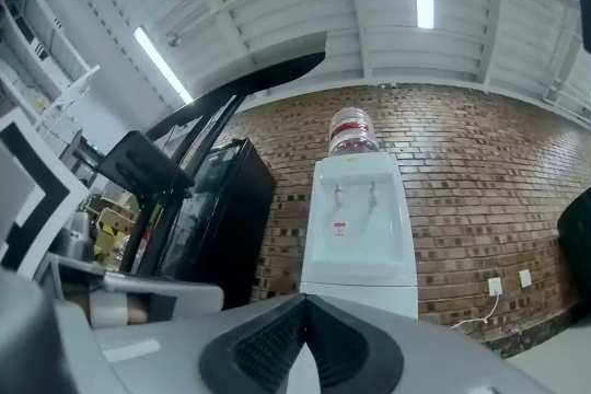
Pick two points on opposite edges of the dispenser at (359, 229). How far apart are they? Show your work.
Physical size: about 29.1 cm
Edge pixels: (308, 223), (411, 235)
Size in the image = sqrt((411 - 308)^2 + (235 - 223)^2) = 104 px
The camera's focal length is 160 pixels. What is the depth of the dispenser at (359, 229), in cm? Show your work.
Depth = focal length * physical size / size in the image = 160 * 29.1 / 104 = 44.8 cm
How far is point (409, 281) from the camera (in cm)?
33.9
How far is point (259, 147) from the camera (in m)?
1.381
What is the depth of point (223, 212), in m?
0.637
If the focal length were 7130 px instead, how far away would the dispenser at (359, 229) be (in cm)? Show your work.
Depth = focal length * physical size / size in the image = 7130 * 29.1 / 104 = 1995.0 cm
